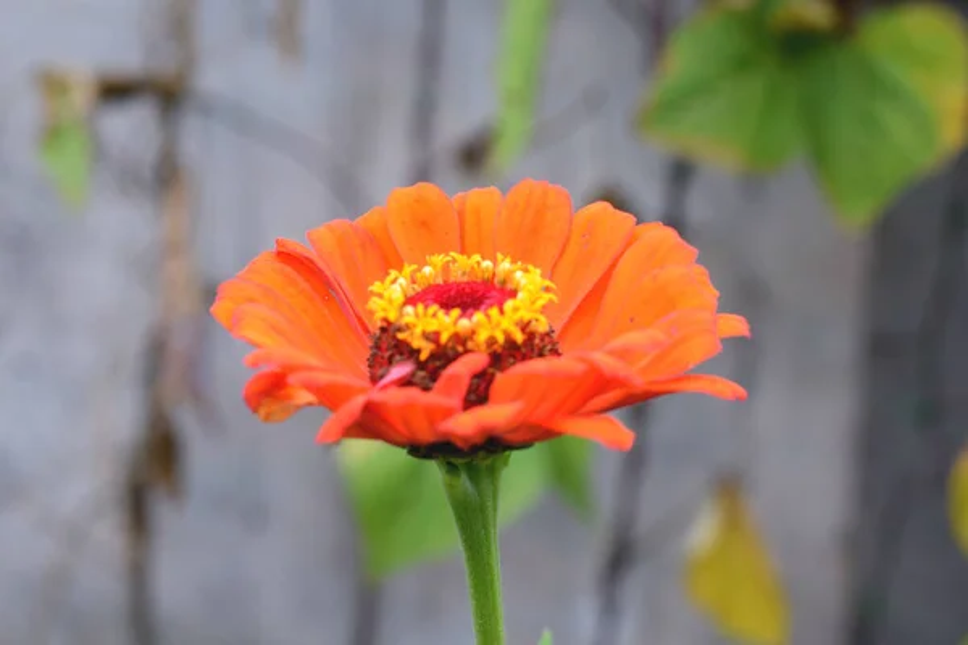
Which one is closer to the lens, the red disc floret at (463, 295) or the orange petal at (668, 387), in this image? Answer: orange petal
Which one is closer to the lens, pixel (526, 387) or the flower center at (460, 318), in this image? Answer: pixel (526, 387)
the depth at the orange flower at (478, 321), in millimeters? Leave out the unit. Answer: 215
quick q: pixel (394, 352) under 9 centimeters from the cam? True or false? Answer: false
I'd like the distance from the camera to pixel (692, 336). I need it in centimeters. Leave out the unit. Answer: 19.0
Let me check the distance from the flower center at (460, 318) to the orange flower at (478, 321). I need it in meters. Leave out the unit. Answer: 0.003
